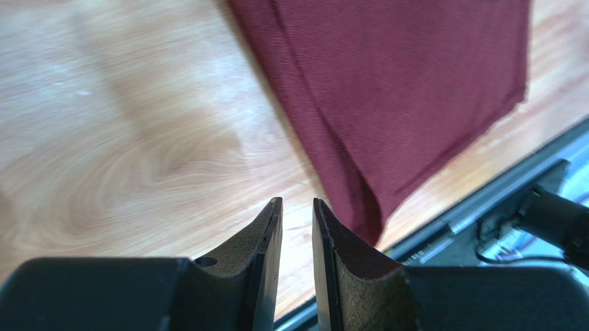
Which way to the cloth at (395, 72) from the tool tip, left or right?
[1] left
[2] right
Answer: [2]
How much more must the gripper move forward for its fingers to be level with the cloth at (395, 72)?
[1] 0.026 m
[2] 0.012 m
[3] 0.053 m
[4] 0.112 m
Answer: [4]
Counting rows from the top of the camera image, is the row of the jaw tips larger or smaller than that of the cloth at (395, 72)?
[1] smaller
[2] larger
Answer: [2]
